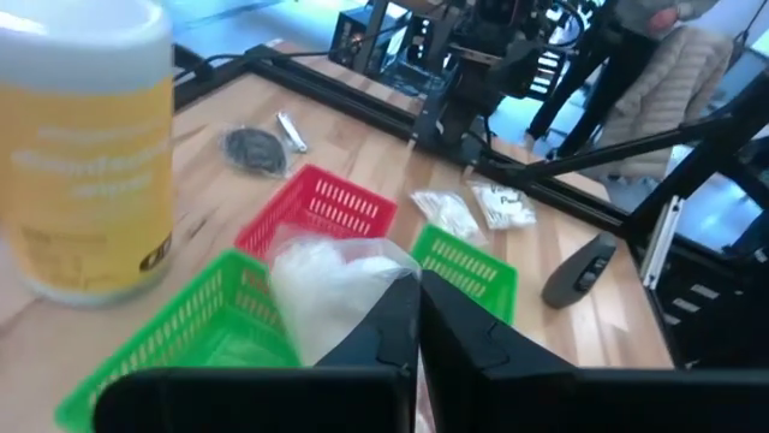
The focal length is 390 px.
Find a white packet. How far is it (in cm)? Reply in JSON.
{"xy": [441, 205], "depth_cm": 53.7}
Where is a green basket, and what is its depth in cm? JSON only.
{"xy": [218, 326], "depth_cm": 32.4}
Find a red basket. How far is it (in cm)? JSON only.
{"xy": [321, 203], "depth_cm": 45.3}
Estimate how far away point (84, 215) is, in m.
0.242
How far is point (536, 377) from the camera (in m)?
0.043
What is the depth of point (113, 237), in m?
0.264
